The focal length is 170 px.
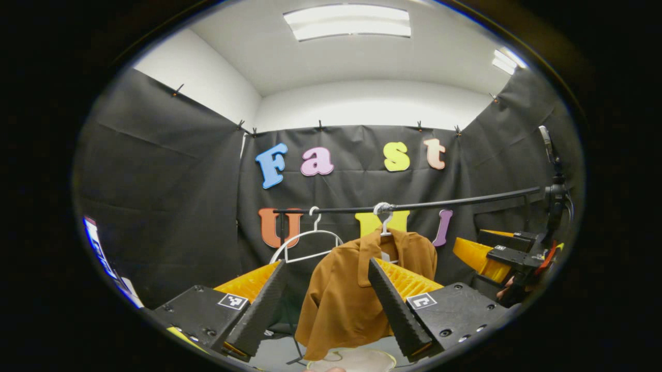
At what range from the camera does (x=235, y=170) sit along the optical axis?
96.3 centimetres

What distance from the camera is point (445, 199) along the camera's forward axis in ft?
2.777

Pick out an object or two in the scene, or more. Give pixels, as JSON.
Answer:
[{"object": "ceiling light panel", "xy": [347, 21]}]

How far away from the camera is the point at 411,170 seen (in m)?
0.932

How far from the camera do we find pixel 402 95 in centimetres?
148.2

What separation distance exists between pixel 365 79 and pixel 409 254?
2.209 m

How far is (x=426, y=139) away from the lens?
0.942m

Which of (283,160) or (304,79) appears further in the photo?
(304,79)

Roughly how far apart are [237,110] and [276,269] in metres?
2.052

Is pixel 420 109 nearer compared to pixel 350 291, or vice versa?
pixel 350 291

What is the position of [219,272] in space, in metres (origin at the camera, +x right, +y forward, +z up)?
(-0.637, 0.685, -0.536)

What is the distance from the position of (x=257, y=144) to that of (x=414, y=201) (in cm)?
114.6

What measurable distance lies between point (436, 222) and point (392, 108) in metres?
1.376

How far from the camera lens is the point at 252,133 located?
1.191m

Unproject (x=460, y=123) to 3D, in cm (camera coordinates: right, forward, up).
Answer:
(131.6, 113.3, 77.0)

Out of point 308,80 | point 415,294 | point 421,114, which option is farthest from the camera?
point 308,80

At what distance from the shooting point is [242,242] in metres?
0.930

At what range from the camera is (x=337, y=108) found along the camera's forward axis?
1574mm
